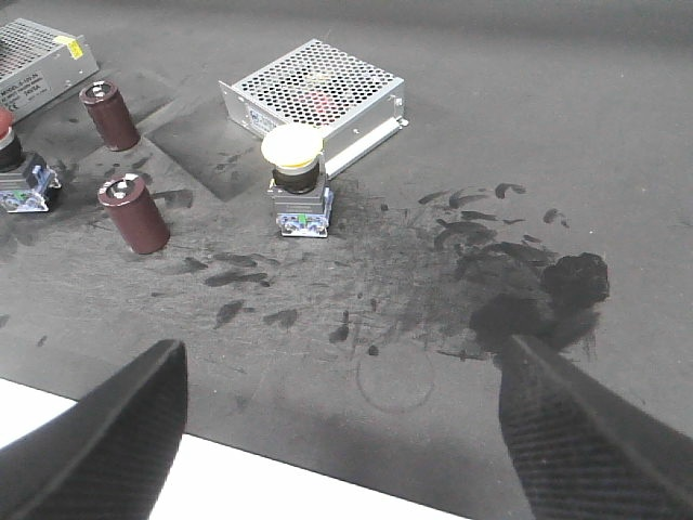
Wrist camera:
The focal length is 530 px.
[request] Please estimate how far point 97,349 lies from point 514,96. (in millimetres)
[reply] 383 mm
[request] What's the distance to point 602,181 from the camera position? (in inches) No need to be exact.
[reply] 16 in
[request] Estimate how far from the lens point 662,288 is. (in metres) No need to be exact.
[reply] 0.33 m
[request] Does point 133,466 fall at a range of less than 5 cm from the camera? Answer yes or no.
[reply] No
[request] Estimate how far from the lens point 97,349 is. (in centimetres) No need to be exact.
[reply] 33 cm
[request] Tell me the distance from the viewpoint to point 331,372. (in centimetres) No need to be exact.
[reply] 31 cm
